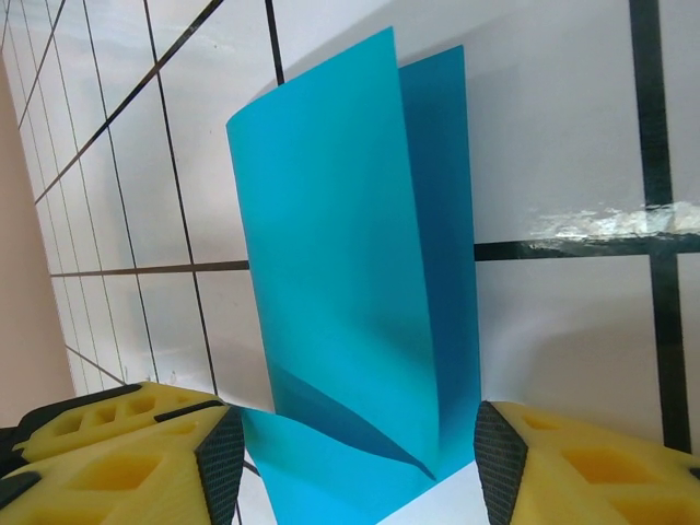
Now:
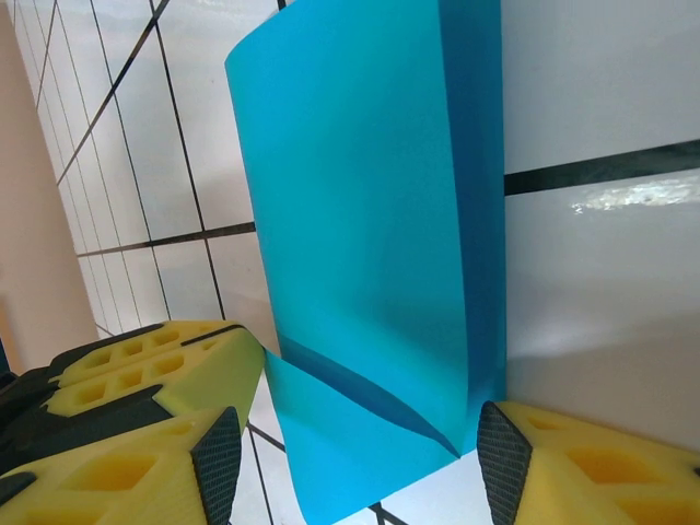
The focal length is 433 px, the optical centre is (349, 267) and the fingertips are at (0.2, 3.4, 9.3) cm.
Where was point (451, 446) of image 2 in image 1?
[427, 471]
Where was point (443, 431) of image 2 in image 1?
[418, 456]
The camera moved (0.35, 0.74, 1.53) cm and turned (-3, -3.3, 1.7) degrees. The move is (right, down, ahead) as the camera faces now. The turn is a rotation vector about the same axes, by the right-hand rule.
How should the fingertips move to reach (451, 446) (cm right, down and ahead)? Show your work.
In image 1: (427, 471)
Lens distortion: small
Without the rotation = (427, 471) rotated by (3, 3.3, -1.7) degrees = (457, 444)
Parallax in x = 457 - 451 = 6 px, too small to triangulate
Depth ~ 9.8 cm
Right of the camera = (x - centre x) * depth / focal length = (451 - 349) * 9.8 / 433 = 2.3 cm
Down from the camera = (y - centre y) * depth / focal length = (446 - 267) * 9.8 / 433 = 4.1 cm
From the fingertips = (right, down, depth) - fingertips = (2.3, 4.1, 9.8) - (0.2, 3.4, 9.3) = (2.1, 0.7, 0.5) cm
Would the fingertips close on that exact spot? maybe
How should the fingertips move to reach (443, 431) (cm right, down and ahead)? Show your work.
In image 1: (418, 456)
Lens distortion: small
Without the rotation = (418, 456) rotated by (3, 3.3, -1.7) degrees = (447, 429)
Parallax in x = 447 - 443 = 4 px, too small to triangulate
Depth ~ 9.8 cm
Right of the camera = (x - centre x) * depth / focal length = (443 - 349) * 9.8 / 433 = 2.1 cm
Down from the camera = (y - centre y) * depth / focal length = (431 - 267) * 9.8 / 433 = 3.7 cm
From the fingertips = (right, down, depth) - fingertips = (2.1, 3.7, 9.8) - (0.2, 3.4, 9.3) = (1.9, 0.3, 0.5) cm
Would the fingertips close on that exact spot? yes
